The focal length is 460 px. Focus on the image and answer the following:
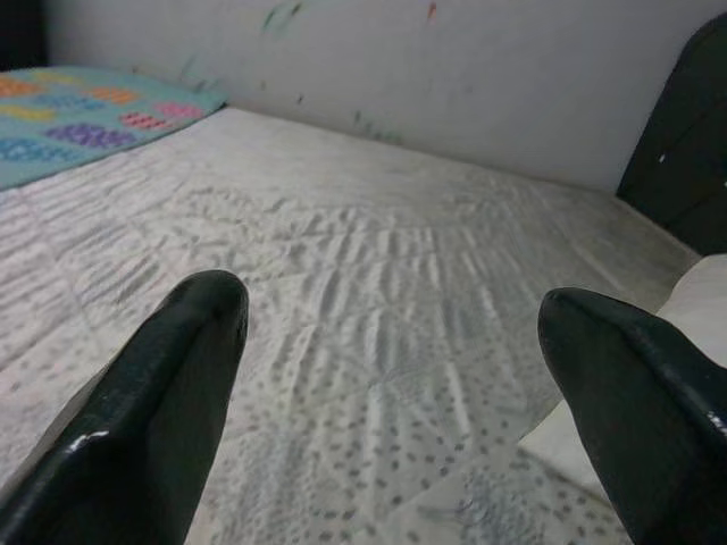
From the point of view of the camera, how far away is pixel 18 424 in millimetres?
302

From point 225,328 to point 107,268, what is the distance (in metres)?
0.470

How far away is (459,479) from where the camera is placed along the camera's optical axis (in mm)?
338

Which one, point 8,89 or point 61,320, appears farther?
point 8,89

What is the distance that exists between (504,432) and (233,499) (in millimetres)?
227

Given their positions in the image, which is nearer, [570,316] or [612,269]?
[570,316]

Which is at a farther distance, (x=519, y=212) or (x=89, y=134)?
(x=519, y=212)

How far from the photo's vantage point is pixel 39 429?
11.87 inches

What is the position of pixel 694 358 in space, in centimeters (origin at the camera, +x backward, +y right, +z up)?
(-6.6, 4.7, -1.2)

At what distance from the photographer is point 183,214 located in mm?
644

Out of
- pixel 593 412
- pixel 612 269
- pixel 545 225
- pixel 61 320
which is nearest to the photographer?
pixel 593 412

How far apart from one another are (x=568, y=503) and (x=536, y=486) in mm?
24

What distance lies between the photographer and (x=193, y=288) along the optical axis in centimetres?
8.6

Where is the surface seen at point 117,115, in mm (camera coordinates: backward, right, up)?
(-1009, -553, 343)

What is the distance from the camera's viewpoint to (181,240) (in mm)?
573

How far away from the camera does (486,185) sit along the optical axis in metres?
1.212

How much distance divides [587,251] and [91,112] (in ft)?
3.504

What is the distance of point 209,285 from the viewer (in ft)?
0.293

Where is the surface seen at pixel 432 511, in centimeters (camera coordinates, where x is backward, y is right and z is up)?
(-30.9, 4.2, -16.1)

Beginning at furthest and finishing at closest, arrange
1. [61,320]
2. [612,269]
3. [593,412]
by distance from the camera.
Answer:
[612,269] → [61,320] → [593,412]

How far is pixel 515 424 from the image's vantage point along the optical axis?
405mm

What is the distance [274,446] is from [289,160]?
2.541ft

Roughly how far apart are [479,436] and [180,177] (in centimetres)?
63.4
